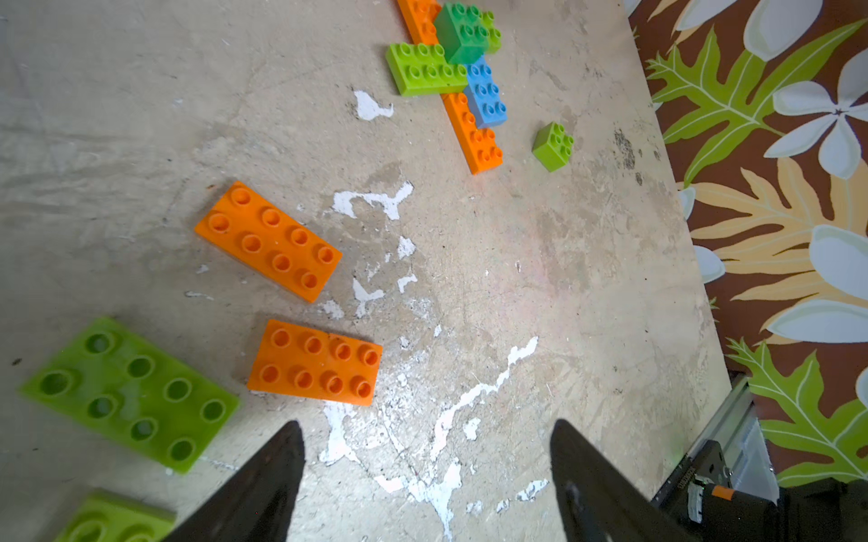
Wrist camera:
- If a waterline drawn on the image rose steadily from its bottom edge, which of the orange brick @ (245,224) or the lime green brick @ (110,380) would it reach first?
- The lime green brick
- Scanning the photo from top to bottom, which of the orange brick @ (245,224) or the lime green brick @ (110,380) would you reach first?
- The orange brick
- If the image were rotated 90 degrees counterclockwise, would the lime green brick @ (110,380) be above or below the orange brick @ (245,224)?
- Below
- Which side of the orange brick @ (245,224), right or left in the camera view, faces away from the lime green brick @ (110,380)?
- Right
